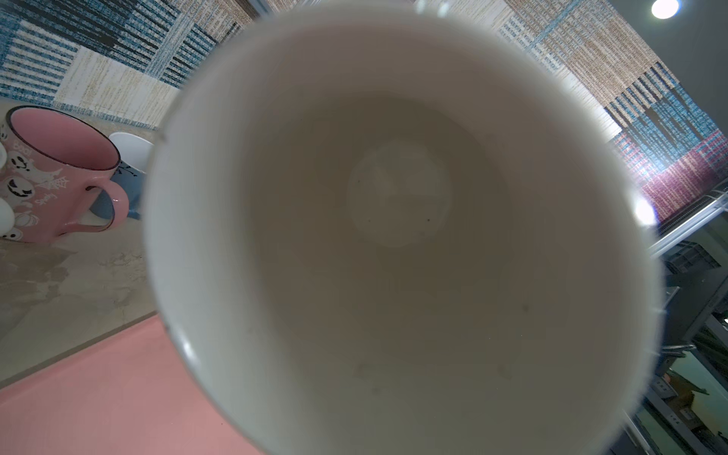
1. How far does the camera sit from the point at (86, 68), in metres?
Its depth is about 0.461 m.
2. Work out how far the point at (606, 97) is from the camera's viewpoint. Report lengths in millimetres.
594 mm or so.
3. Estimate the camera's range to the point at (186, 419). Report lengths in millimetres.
I'd say 289 mm.
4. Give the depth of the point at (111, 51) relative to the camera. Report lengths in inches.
The point at (111, 51) sits about 18.6 in away.
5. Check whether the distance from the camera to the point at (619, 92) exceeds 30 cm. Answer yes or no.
yes
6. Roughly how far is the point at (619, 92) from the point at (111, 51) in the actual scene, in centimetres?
Roughly 107.6 cm in a straight line.
